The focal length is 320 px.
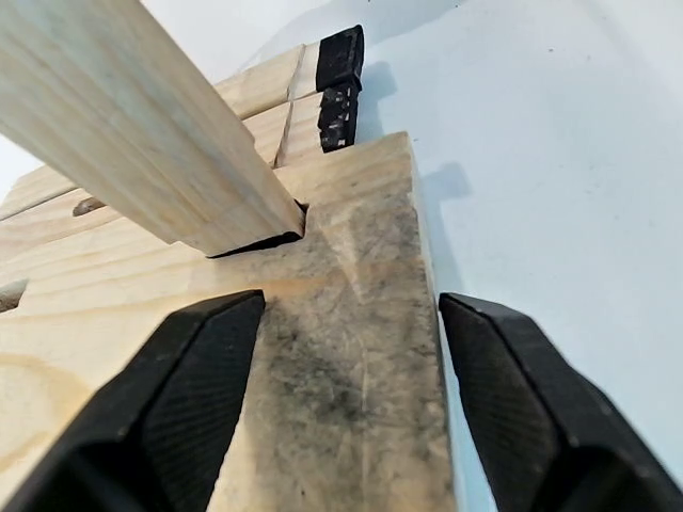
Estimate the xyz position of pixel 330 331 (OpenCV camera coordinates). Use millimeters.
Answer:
(-5, 15, 94)

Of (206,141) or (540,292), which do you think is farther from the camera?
(540,292)

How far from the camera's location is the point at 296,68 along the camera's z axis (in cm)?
17.7

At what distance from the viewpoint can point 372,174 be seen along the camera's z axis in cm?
11.4

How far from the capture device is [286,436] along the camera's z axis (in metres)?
0.086

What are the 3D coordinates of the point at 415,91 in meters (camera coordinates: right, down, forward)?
(0.037, -0.103, 0.178)

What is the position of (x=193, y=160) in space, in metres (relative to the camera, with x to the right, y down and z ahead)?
(-0.040, -0.030, 0.083)

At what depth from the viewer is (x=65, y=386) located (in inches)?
4.55

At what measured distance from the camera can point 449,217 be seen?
0.454 ft

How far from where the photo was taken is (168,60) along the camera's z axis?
7.1 centimetres

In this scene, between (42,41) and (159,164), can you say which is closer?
(42,41)

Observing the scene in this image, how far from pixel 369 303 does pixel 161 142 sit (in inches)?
2.65

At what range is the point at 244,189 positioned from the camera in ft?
0.308

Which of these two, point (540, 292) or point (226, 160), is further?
point (540, 292)

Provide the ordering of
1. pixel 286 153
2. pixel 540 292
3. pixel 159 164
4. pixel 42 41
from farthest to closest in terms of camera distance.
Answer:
pixel 286 153
pixel 540 292
pixel 159 164
pixel 42 41

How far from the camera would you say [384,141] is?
120 millimetres

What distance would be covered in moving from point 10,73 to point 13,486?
0.409ft

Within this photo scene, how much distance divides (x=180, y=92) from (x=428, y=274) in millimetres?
76

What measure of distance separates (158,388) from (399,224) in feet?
0.249

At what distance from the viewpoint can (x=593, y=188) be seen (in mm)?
126

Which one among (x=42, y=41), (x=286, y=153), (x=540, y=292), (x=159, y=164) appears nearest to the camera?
(x=42, y=41)

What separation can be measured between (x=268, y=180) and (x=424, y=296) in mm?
59

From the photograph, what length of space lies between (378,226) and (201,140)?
0.054 m
